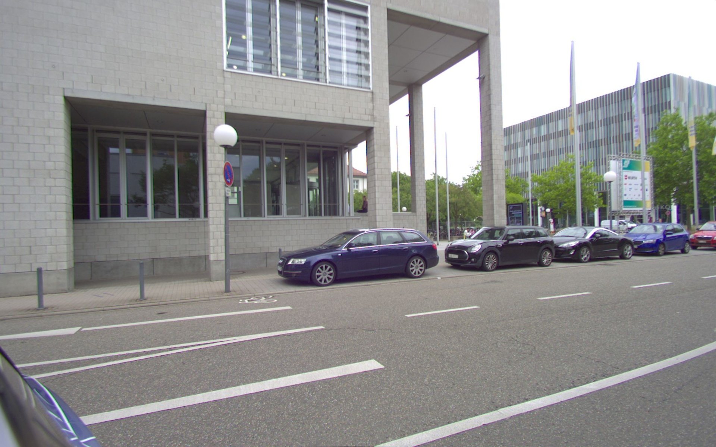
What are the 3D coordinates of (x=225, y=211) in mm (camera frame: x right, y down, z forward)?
(-3042, -251, 8891)

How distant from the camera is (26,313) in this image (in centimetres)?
756

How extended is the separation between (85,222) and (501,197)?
15332 mm

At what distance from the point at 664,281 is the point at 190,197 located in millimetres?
20269

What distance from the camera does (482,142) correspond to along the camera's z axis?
15.5m

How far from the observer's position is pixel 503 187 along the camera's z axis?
15.2 m

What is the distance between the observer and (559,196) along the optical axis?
49.1 meters

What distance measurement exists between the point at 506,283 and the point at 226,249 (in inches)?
314

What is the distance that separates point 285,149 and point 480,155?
806cm

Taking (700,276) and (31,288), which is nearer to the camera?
(31,288)

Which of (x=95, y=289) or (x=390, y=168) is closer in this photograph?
(x=95, y=289)

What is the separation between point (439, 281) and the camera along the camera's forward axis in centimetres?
1095

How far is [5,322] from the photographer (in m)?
6.92

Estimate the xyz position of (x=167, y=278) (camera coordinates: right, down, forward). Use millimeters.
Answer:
(-6113, 1808, 12329)

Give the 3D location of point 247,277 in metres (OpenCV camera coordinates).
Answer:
(-3.46, 1.78, 12.29)

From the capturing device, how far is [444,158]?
1365 inches

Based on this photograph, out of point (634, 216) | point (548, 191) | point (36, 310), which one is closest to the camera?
point (36, 310)

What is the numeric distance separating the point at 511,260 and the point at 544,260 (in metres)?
1.62

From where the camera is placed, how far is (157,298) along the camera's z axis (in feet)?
29.5

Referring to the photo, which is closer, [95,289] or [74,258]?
[95,289]

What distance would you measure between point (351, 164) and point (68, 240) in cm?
1014

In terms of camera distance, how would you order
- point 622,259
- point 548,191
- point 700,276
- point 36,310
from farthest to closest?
point 548,191
point 622,259
point 700,276
point 36,310

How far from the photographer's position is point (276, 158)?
17.8 metres
